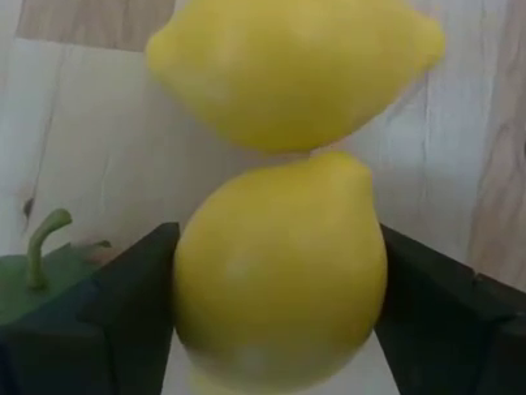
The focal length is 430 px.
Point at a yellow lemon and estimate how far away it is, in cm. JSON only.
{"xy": [279, 269], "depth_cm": 7.3}
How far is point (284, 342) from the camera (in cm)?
7.4
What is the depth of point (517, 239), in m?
0.108
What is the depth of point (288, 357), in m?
0.075
